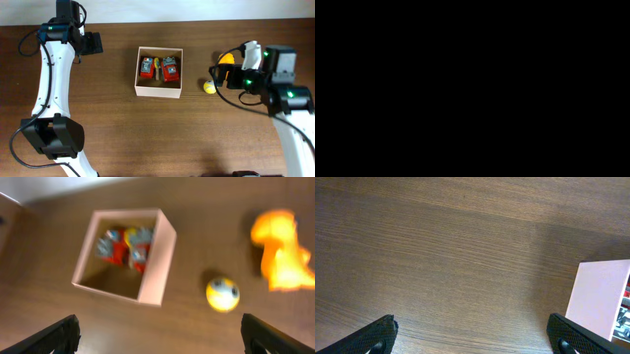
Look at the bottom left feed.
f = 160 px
Question: Depth-wise, how much farther is pixel column 75, row 306 than the container @ column 153, row 270 (centimetres)? Just the number.
Answer: 16.5

Question: Tell me how far into the scene pixel column 113, row 266 sits, measured from the camera. Report lengths in centimetres. Just the number.
Answer: 46.3

Question: the depth at pixel column 19, row 261 (centimetres)? Just the number.
Answer: 69.1

Question: Depth check: which is nearer the camera, pixel column 84, row 340 or pixel column 278, row 232?
Answer: pixel column 278, row 232

Question: Distance between the container @ column 153, row 270 and pixel column 113, row 266 please
Report lengths in centimetres. Just the number.
Answer: 18.6

